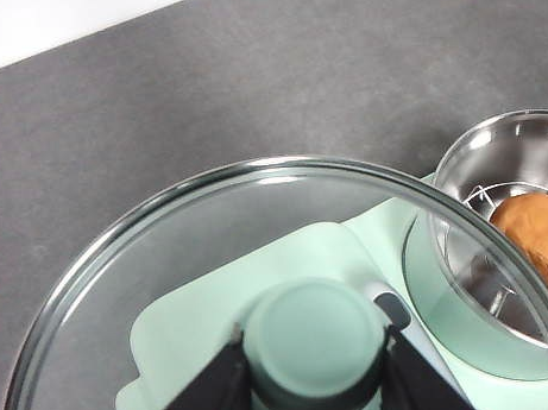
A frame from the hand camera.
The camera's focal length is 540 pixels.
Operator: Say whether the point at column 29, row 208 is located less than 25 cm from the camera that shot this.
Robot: nope
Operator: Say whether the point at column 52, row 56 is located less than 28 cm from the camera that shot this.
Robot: nope
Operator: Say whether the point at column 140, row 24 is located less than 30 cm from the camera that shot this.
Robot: nope
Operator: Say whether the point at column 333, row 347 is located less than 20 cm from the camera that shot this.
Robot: yep
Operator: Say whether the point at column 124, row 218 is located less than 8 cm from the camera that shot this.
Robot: nope
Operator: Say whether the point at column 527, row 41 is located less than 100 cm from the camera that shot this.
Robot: yep
